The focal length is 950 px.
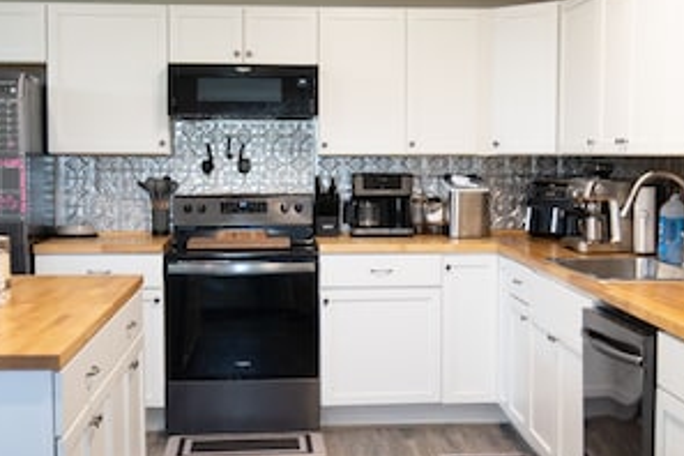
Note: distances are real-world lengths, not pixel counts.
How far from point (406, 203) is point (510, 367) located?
3.43ft

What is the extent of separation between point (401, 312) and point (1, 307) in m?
2.16

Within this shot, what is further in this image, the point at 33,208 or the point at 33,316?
the point at 33,208

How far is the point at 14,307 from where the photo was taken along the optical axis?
286 centimetres

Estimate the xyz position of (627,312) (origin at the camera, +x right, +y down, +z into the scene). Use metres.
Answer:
(0.86, 0.25, 2.83)

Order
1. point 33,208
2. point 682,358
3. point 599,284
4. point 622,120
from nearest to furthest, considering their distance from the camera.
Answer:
point 682,358, point 599,284, point 622,120, point 33,208

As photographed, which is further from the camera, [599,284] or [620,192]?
[620,192]

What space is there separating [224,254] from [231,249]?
0.05m

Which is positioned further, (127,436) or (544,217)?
(544,217)

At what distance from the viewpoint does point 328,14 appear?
478cm

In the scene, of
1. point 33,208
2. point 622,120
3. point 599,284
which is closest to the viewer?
point 599,284

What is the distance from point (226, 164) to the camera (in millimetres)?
5117

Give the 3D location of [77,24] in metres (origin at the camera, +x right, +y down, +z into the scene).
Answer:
(-1.30, -1.00, 4.68)

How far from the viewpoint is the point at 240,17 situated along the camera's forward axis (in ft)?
15.5

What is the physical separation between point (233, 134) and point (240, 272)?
100 centimetres

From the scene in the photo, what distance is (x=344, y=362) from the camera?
179 inches

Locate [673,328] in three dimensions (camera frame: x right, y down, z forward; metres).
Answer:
(0.88, 0.27, 2.50)

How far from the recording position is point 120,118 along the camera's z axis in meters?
4.74

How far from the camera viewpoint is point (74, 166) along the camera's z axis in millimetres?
5067

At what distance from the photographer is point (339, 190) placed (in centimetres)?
516

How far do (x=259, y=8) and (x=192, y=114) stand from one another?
0.64 metres

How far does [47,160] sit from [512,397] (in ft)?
8.40

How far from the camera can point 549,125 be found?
459 cm
